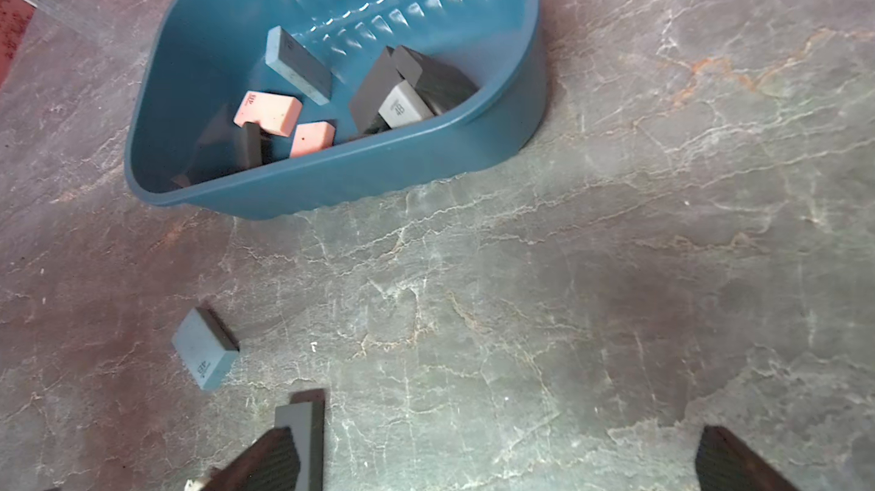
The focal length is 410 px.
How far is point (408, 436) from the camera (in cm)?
19.6
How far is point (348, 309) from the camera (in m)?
0.229
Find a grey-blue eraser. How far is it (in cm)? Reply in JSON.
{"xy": [204, 344], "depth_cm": 24.6}
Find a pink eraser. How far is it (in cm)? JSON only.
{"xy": [264, 109], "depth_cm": 28.4}
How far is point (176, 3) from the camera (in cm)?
26.4
